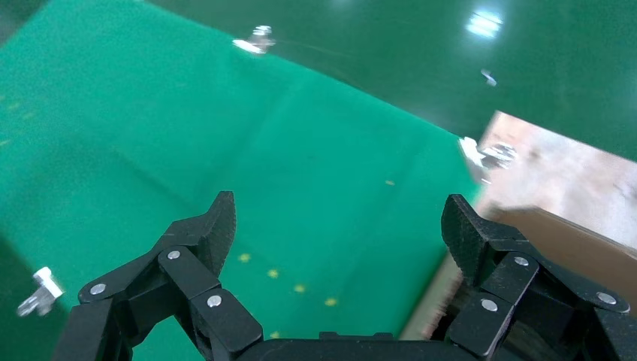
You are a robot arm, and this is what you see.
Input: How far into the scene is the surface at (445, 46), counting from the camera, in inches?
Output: ~21.5 inches
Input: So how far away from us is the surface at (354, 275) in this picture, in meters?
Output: ~0.483 meters
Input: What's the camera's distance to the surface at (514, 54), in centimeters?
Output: ~51.3 centimeters
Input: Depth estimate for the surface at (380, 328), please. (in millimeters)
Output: ~452 millimeters
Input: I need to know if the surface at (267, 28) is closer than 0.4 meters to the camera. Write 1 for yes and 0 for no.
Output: 0
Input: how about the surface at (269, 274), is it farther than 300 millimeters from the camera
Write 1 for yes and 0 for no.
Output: 1
